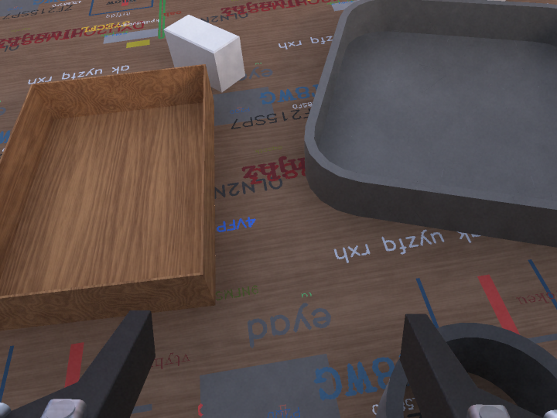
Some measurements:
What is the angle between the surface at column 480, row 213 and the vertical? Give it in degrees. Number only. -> 0
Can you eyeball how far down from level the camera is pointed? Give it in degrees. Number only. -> 52
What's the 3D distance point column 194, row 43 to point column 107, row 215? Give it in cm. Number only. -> 17.6
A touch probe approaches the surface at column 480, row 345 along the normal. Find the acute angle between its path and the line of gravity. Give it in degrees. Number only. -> 90
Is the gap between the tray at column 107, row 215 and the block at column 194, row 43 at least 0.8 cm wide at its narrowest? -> yes
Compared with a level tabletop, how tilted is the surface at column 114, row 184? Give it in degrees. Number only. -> 0
